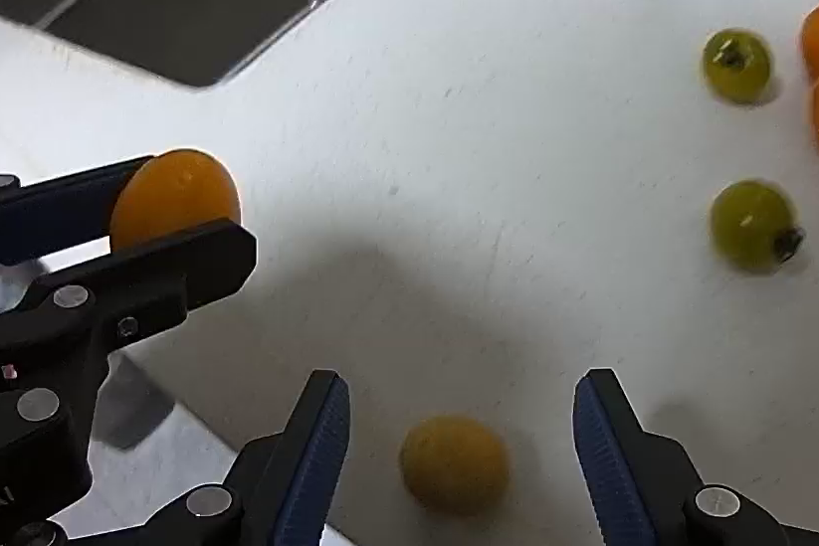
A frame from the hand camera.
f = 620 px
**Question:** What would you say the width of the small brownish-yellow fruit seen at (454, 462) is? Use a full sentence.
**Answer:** To fit around the small brownish-yellow fruit seen at (454, 462), the fingers should spread 28 millimetres.

